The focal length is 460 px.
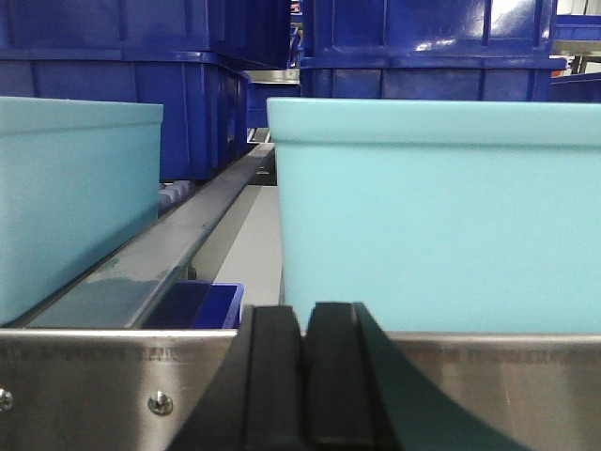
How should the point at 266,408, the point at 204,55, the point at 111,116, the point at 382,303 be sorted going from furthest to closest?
the point at 204,55
the point at 111,116
the point at 382,303
the point at 266,408

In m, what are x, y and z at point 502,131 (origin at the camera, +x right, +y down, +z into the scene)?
(0.085, -0.033, 0.197)

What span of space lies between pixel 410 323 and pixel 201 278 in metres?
0.157

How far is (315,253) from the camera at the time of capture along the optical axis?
221 mm

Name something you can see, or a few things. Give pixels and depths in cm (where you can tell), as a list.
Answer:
- pale bins (432, 207): 20.8 cm
- steel divider (179, 240)

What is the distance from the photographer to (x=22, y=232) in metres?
0.245

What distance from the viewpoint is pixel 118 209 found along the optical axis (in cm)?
35.9

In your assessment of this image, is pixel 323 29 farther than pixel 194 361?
Yes

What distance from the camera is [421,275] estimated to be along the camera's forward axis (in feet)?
0.723

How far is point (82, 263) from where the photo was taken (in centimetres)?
30.2

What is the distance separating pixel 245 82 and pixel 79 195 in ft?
1.956

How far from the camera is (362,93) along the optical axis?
0.649 metres

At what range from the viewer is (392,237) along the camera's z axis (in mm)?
213

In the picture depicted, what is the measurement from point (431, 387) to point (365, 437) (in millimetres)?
17

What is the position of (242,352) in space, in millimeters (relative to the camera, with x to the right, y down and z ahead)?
(-12, 29, 95)

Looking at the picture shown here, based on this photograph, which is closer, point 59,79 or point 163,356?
point 163,356

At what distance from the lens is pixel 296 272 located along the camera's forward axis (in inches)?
8.94

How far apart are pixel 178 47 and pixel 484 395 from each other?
1.715ft
